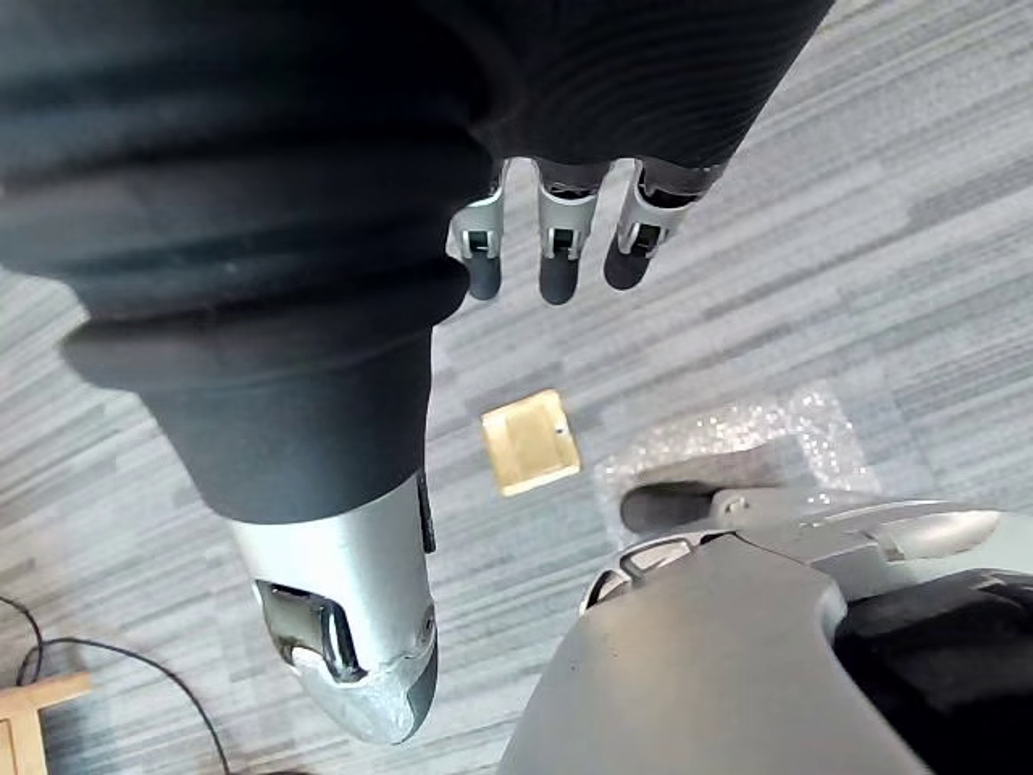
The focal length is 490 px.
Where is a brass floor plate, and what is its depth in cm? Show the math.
Pixel: (530, 439)
Edges: (515, 402), (543, 485)
Size in the image = sqrt((543 - 515)^2 + (485 - 402)^2) = 88 px
Actual size ≈ 11.5 cm
Distance = focal length * actual size / size in the image = 490 * 11.5 / 88 = 64.0 cm
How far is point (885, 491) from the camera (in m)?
0.53
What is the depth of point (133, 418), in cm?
86.0
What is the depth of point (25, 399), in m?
0.97
